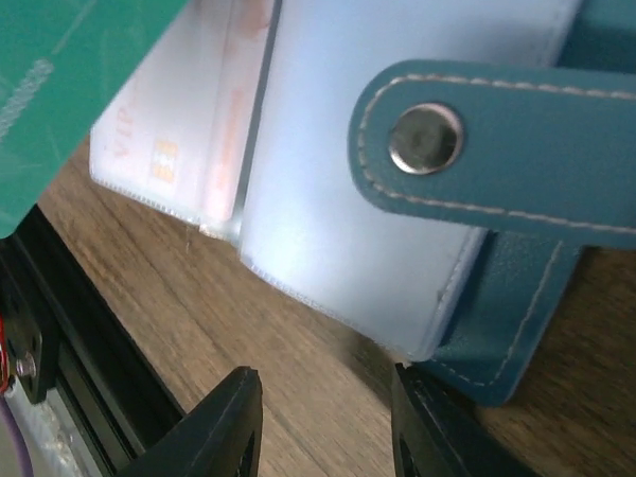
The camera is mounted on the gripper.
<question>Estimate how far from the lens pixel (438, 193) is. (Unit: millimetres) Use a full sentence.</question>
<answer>The camera sees pixel (438, 193) at a depth of 57 mm.</answer>
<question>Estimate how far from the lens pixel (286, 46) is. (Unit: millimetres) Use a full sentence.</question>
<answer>The camera sees pixel (286, 46) at a depth of 91 mm.</answer>
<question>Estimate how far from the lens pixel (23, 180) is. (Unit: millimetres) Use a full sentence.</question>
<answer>The camera sees pixel (23, 180) at a depth of 85 mm.</answer>
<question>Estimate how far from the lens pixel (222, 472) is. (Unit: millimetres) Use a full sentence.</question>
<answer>The camera sees pixel (222, 472) at a depth of 69 mm.</answer>
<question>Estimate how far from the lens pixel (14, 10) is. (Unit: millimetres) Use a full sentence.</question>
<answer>The camera sees pixel (14, 10) at a depth of 72 mm.</answer>
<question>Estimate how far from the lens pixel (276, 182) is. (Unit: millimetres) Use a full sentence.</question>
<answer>The camera sees pixel (276, 182) at a depth of 97 mm.</answer>
